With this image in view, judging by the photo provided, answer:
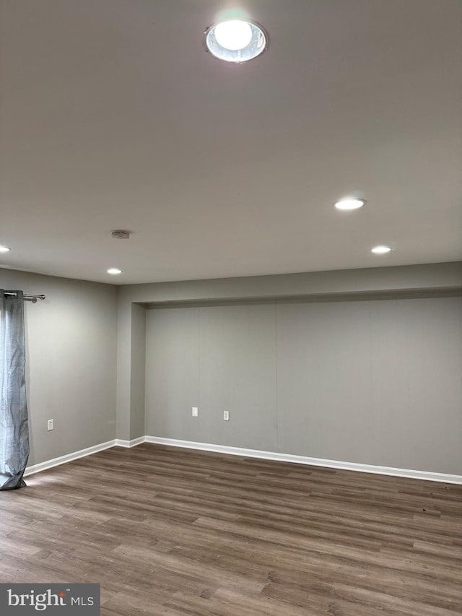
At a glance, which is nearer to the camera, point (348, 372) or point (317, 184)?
point (317, 184)

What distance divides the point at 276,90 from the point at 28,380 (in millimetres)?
4431

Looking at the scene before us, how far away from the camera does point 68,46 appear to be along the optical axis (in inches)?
41.9

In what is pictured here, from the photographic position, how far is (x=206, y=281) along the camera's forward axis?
5441 mm

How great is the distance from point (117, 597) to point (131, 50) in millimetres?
2729

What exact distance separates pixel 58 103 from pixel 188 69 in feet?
1.47

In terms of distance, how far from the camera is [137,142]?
1.60 meters

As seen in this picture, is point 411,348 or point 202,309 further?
point 202,309

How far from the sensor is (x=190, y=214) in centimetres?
253

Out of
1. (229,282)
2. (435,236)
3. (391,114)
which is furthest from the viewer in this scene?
(229,282)

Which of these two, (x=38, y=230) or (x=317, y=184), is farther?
(x=38, y=230)

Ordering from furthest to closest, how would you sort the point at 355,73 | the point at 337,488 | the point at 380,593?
the point at 337,488 → the point at 380,593 → the point at 355,73

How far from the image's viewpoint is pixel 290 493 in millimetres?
4148

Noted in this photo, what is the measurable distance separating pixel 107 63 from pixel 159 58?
0.14 metres

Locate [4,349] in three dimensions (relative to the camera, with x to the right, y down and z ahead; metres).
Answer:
(-2.30, 0.42, 4.46)

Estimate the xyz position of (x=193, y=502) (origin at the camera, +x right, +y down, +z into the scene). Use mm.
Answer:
(-340, 1747, 3932)

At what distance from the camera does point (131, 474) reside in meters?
4.73

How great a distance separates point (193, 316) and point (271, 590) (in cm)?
375

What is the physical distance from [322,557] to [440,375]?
245cm

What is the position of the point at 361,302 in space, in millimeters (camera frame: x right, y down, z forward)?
(1475, -57, 4965)

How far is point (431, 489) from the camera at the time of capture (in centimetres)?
423

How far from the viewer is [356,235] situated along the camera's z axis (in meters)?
3.12

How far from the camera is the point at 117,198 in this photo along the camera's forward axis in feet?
7.33
